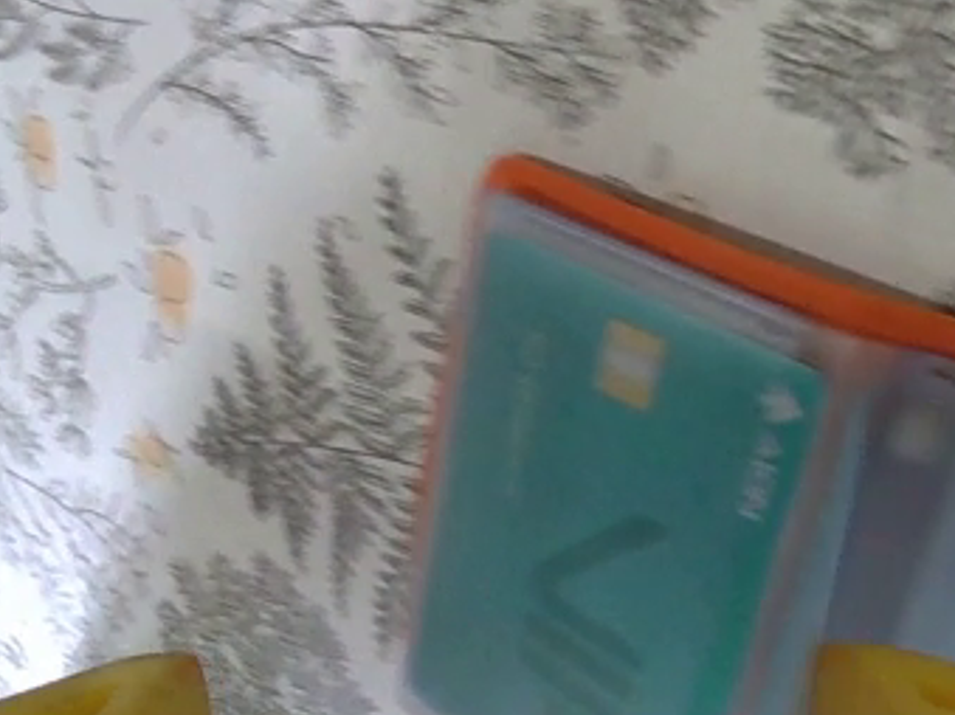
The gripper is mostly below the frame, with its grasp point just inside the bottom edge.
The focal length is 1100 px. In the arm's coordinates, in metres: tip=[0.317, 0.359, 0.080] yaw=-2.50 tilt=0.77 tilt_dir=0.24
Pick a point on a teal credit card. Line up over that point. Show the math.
Teal credit card: at (632, 423)
Where the gripper would land: (800, 518)
Offset right in the picture ≈ -0.025 m
Offset up in the picture ≈ 0.007 m
Picture right, in the arm's axes = (cos(yaw), sin(yaw)) = (cos(-2.50), sin(-2.50)) = (-0.801, -0.598)
Picture up, in the arm's axes = (-sin(yaw), cos(yaw)) = (0.598, -0.801)
Move = offset right × picture right + offset up × picture up = -0.025 × (-0.801, -0.598) + 0.007 × (0.598, -0.801) = (0.024, 0.009) m
Target = tip + move = (0.317, 0.359) + (0.024, 0.009) = (0.341, 0.368) m
Distance to move = √(0.024² + 0.009²) = 0.026 m
Lined up already (within 0.02 m)? 0.026 ≥ 0.02, so no
